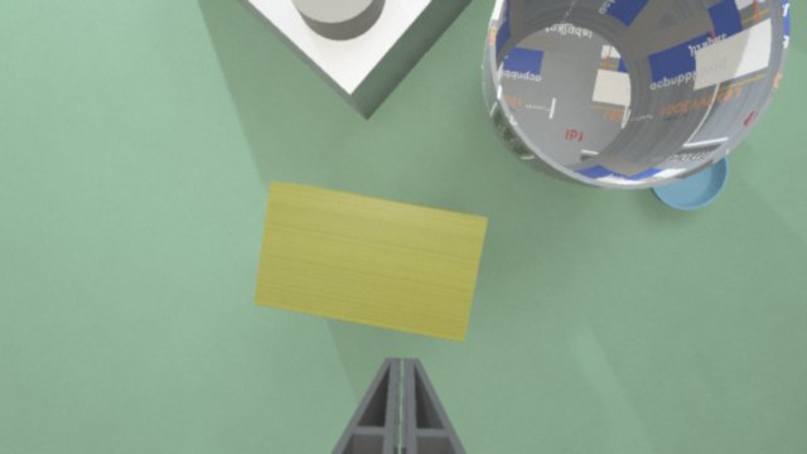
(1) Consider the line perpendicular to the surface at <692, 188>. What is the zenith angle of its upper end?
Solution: 0°
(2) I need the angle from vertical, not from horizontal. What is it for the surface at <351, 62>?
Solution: 90°
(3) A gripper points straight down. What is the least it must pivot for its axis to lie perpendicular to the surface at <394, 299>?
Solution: 0°
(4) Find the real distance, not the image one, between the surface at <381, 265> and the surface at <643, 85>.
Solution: 9.0 inches
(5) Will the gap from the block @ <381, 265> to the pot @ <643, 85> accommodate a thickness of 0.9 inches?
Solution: yes
